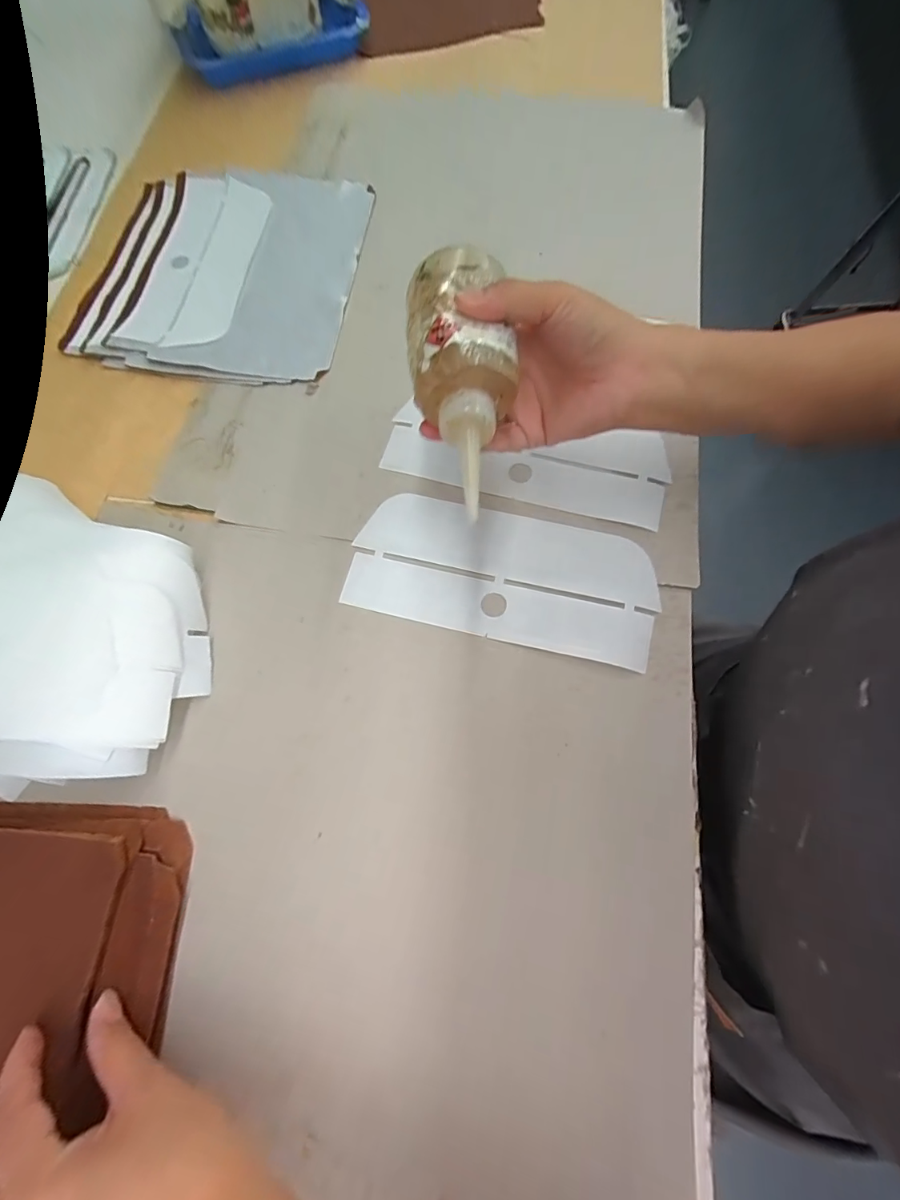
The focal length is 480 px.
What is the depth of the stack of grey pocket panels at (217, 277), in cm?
46.3
